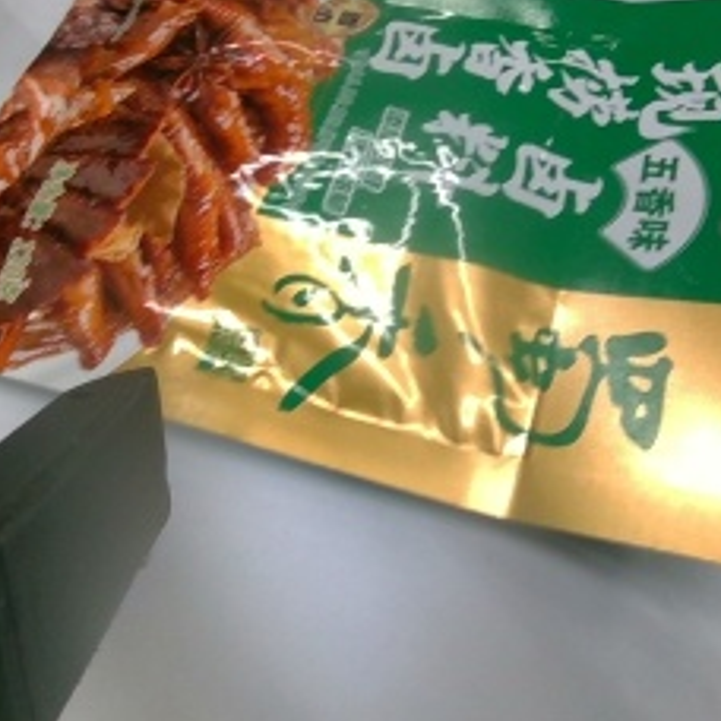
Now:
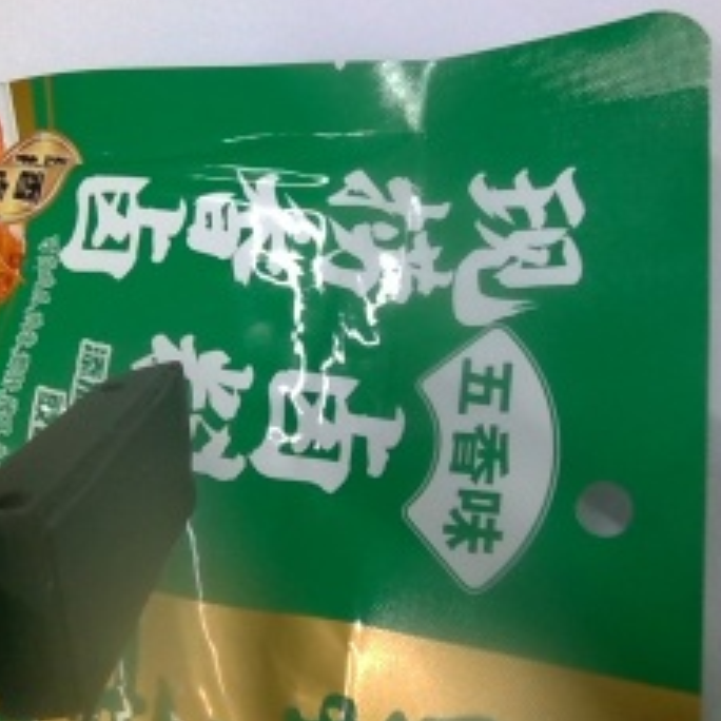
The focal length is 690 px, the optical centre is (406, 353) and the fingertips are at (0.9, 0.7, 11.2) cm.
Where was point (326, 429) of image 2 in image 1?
[550, 182]
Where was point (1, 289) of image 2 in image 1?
[322, 73]
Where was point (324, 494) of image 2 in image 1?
[546, 218]
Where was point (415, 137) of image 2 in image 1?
[618, 38]
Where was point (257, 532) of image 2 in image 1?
[503, 229]
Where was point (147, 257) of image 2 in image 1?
[434, 70]
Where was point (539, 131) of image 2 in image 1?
[701, 43]
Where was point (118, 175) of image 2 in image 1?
[416, 23]
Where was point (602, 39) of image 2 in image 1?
out of view
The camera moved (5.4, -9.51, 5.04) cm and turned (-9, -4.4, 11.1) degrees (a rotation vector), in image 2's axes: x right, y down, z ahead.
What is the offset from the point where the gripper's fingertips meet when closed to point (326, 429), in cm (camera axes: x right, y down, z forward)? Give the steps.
Same point in image 1: (550, 182)
Lens distortion: small
With the camera's turn undone = (550, 182) rotated by (9, 4.4, -11.1) degrees = (566, 25)
Disparity in y = 25 - 429 = -404 px
Pixels from centre = 25 - 353 = -328 px
Depth = (focal length * move down - pixels from centre * move ahead) / disparity = (690 * (-9.51) - (-328) * 5.04) / (-404) = (-6561.9 - (-1653.12)) / (-404) = -4908.78 / (-404) = 12.2 cm
Right of the camera = (x - centre x) * depth / focal length = (326 - 406) * 12.2 / 690 = -1.4 cm
Down from the camera = (y - centre y) * depth / focal length = (429 - 353) * 12.2 / 690 = 1.3 cm
Offset = (right, down, depth) - fingertips = (-1.4, 1.3, 12.2) - (0.9, 0.7, 11.2) = (-2.3, 0.6, 1.0) cm
Is that point where the fingertips would close? maybe
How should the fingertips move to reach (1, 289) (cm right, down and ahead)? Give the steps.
Same point in image 1: (322, 73)
Lens distortion: small
With the camera's turn undone = (322, 73) rotated by (9, 4.4, -11.1) degrees = (304, -40)
Disparity in y = -40 - 289 = -329 px
Pixels from centre = -40 - 353 = -393 px
Depth = (focal length * move down - pixels from centre * move ahead) / disparity = (690 * (-9.51) - (-393) * 5.04) / (-329) = (-6561.9 - (-1980.72)) / (-329) = -4581.18 / (-329) = 13.9 cm
Right of the camera = (x - centre x) * depth / focal length = (1 - 406) * 13.9 / 690 = -8.2 cm
Down from the camera = (y - centre y) * depth / focal length = (289 - 353) * 13.9 / 690 = -1.3 cm
Offset = (right, down, depth) - fingertips = (-8.2, -1.3, 13.9) - (0.9, 0.7, 11.2) = (-9.1, -2.0, 2.7) cm
Is that point where the fingertips would close? no
